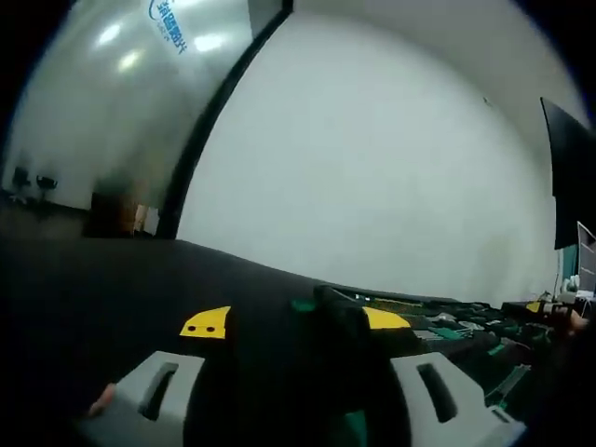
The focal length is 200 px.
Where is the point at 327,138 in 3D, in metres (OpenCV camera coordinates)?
(0.094, -0.314, 0.678)

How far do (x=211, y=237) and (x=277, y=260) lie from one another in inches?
9.52

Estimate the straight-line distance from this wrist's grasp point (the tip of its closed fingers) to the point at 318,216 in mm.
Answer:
548

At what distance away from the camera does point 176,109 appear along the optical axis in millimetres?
455

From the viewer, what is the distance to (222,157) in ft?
2.129

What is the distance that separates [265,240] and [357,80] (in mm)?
803

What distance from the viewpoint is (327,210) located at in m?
0.666

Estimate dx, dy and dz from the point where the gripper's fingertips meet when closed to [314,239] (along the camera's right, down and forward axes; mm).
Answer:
(44, 4, 535)

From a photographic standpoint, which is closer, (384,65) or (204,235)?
(204,235)

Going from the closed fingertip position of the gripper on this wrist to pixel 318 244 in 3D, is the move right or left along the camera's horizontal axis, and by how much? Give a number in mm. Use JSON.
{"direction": "right", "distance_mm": 56}

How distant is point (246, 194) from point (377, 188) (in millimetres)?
470

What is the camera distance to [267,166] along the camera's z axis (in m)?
0.659

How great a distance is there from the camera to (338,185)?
26.49 inches

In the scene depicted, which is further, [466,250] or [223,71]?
[466,250]

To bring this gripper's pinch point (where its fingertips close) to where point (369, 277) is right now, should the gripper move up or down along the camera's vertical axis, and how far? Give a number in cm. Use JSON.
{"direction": "down", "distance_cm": 14.3}

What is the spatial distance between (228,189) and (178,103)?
355mm

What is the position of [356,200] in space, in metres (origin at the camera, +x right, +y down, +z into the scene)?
(0.191, -0.080, 0.675)

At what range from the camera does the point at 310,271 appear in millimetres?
653

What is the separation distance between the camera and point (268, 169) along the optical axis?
659mm

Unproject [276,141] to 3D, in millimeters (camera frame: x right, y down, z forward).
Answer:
(-93, -297, 666)

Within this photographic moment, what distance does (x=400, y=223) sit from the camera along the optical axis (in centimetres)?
68.3

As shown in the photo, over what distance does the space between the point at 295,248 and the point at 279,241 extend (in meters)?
0.057

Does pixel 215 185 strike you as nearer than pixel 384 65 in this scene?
Yes

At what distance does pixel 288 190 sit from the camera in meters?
0.661

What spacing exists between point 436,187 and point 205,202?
92.9 cm
